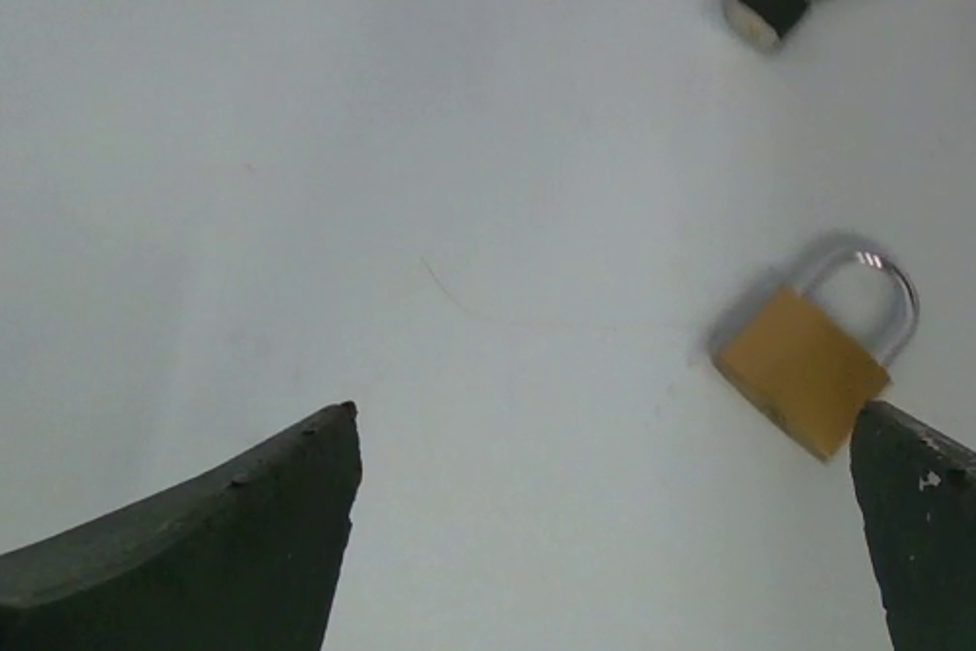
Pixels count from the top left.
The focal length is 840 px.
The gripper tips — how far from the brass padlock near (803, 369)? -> 23.6 centimeters
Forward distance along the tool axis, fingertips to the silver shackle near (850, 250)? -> 20.8 centimeters
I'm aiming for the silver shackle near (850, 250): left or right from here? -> right
